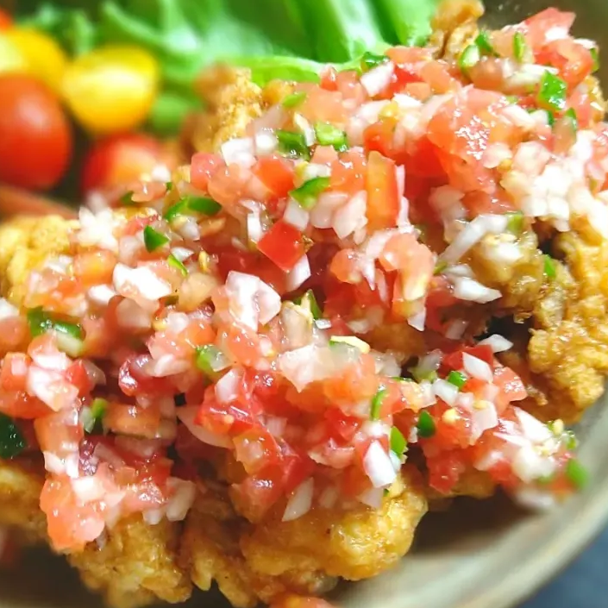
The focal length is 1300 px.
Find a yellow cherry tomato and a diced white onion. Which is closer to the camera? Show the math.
Yellow cherry tomato: pixel (111, 88), depth ~ 30.5 cm
Diced white onion: pixel (474, 291), depth ~ 21.1 cm
Depths: 21.1 < 30.5
Closer to the camera: diced white onion
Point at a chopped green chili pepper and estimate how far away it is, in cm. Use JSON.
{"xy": [192, 207], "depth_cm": 21.5}
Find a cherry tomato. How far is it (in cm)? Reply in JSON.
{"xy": [12, 134], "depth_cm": 29.9}
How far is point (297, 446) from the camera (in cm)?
21.1
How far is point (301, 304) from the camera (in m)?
0.212
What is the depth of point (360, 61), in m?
0.207
